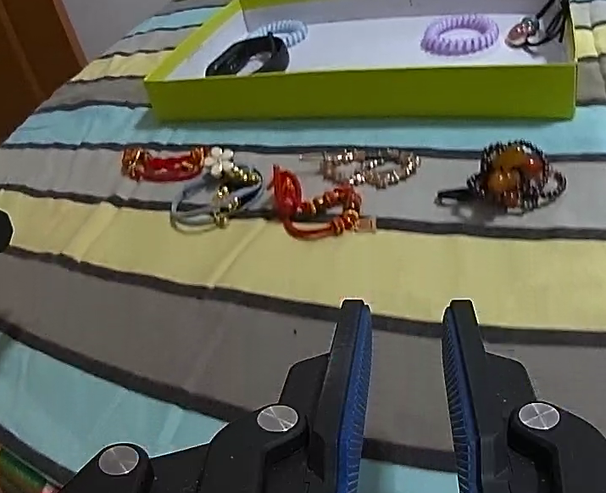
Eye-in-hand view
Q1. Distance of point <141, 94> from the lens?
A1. It's 16.1 inches away.

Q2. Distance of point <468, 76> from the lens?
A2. It's 9.8 inches away.

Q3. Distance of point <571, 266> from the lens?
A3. It's 7.4 inches away.

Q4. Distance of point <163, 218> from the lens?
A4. It's 11.1 inches away.

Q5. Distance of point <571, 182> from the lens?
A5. It's 8.5 inches away.

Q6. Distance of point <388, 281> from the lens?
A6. It's 8.3 inches away.

